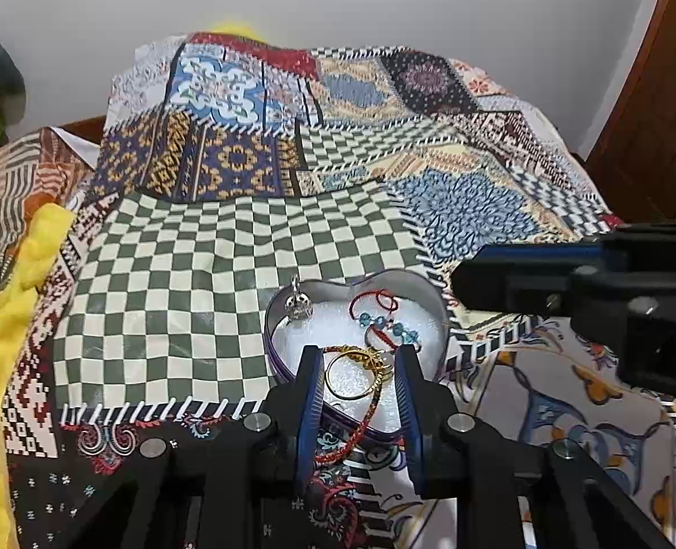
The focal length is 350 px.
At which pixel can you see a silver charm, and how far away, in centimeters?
(299, 302), 20.0 centimeters

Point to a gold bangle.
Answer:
(355, 377)

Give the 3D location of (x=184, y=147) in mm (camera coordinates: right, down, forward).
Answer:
(-157, -127, 314)

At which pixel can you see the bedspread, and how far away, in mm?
[247, 254], 244 mm

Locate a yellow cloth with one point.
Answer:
(8, 335)

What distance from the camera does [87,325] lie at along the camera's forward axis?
17.7 centimetres

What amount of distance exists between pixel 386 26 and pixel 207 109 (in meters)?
1.099

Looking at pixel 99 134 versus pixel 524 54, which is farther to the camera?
pixel 524 54

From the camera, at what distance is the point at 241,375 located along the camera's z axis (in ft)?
0.634

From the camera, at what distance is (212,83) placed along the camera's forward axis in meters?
0.384

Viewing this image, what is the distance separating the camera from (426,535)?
0.123 meters

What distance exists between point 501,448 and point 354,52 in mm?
776

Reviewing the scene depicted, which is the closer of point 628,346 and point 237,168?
point 628,346

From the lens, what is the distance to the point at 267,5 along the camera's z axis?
0.941 m

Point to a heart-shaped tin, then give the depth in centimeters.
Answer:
(432, 300), 19.7 centimeters

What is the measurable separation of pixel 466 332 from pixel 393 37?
133.7 cm

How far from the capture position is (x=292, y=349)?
7.34 inches

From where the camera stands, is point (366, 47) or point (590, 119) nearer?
point (366, 47)

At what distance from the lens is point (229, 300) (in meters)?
0.218

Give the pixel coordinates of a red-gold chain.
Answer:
(355,437)

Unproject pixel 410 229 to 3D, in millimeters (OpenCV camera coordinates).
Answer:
(56, -35, 266)

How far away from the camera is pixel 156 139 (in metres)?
0.315

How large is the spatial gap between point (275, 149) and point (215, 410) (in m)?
0.295
